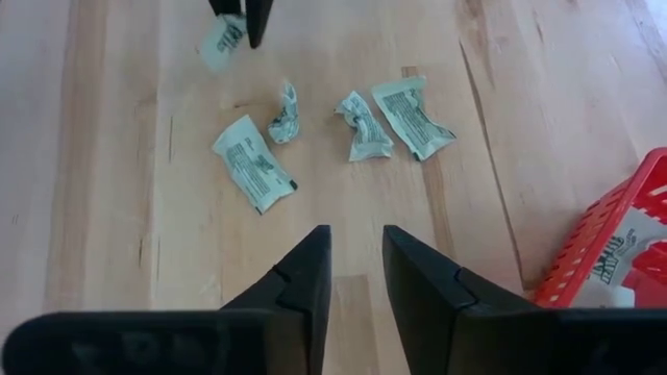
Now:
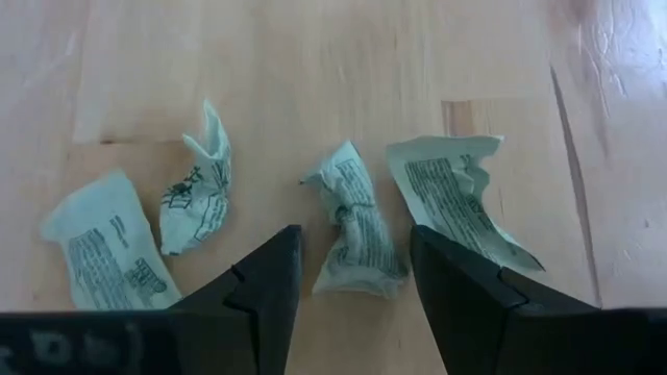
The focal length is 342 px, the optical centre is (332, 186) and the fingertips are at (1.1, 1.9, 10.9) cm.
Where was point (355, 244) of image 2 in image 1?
[365, 132]
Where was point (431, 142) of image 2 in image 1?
[393, 84]
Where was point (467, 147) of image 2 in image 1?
[411, 84]
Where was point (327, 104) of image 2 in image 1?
[342, 75]
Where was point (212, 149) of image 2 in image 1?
[290, 97]
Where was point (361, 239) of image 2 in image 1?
[367, 128]
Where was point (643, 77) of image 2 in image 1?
[511, 42]
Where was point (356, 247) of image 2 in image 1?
[365, 133]
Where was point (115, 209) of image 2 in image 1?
[246, 134]
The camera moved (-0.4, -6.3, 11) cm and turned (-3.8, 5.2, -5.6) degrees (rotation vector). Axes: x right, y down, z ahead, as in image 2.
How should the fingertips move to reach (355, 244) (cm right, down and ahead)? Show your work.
In image 1: (365, 132)
Lens distortion: small
Without the rotation = (365, 132) rotated by (3.8, -5.2, 5.6) degrees = (340, 111)
Disparity in y = 111 - 244 = -133 px
Pixels from centre = 111 - 186 = -75 px
Depth = (focal length * move down - pixels from centre * move ahead) / disparity = (342 * (-6.3) - (-75) * 11) / (-133) = (-2154.6 - (-825)) / (-133) = -1329.6 / (-133) = 10.0 cm
Right of the camera = (x - centre x) * depth / focal length = (355 - 332) * 10.0 / 342 = 0.7 cm
Down from the camera = (y - centre y) * depth / focal length = (244 - 186) * 10.0 / 342 = 1.7 cm
Offset = (right, down, depth) - fingertips = (0.7, 1.7, 10.0) - (1.1, 1.9, 10.9) = (-0.4, -0.2, -0.9) cm
Between the fingers? yes
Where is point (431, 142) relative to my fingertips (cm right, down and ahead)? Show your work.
In image 1: (393, 84)
Lens distortion: small
Without the rotation = (393, 84) rotated by (3.8, -5.2, 5.6) degrees = (373, 65)
Disparity in y = 65 - 142 = -77 px
Pixels from centre = 65 - 186 = -121 px
Depth = (focal length * move down - pixels from centre * move ahead) / disparity = (342 * (-6.3) - (-121) * 11) / (-77) = (-2154.6 - (-1331)) / (-77) = -823.6 / (-77) = 10.7 cm
Right of the camera = (x - centre x) * depth / focal length = (431 - 332) * 10.7 / 342 = 3.1 cm
Down from the camera = (y - centre y) * depth / focal length = (142 - 186) * 10.7 / 342 = -1.4 cm
Offset = (right, down, depth) - fingertips = (3.1, -1.4, 10.7) - (1.1, 1.9, 10.9) = (2.0, -3.3, -0.2) cm
Between the fingers? no
